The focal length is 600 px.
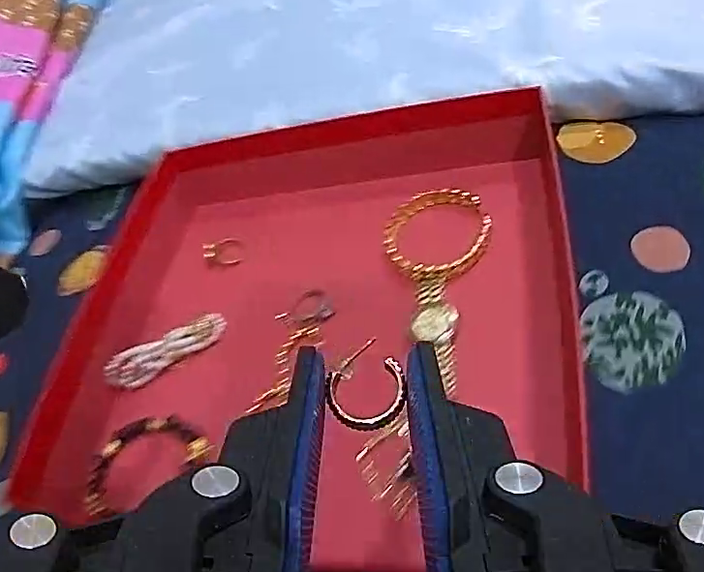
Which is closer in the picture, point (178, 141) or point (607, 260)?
point (607, 260)

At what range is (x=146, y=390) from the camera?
1.023ft

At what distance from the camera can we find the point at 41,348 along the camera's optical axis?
36.6 centimetres

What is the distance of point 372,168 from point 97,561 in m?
0.31

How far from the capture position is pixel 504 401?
247mm

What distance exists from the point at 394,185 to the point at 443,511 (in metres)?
0.29

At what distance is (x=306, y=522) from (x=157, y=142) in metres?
0.38

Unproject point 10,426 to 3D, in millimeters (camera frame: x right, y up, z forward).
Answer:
(-215, -94, 329)

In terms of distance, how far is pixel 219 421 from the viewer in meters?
0.29

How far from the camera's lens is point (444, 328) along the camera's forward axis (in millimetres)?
272

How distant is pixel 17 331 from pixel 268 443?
373 mm

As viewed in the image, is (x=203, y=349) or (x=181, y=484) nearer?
(x=181, y=484)

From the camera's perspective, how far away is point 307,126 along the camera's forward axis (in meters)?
0.34

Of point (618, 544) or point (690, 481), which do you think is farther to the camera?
point (690, 481)

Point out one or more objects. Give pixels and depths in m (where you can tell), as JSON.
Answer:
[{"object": "gold watch", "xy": [435, 266], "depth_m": 0.296}, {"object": "red tray", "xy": [568, 305], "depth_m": 0.225}, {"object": "sparkly bracelet", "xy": [164, 350]}, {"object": "beaded bracelet", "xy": [147, 455]}, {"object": "small ring", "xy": [225, 252]}]

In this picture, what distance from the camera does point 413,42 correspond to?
0.39 metres

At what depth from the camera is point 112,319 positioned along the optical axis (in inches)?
12.55

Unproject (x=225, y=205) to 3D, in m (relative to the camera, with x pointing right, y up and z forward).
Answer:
(-0.085, 0.053, 0.392)
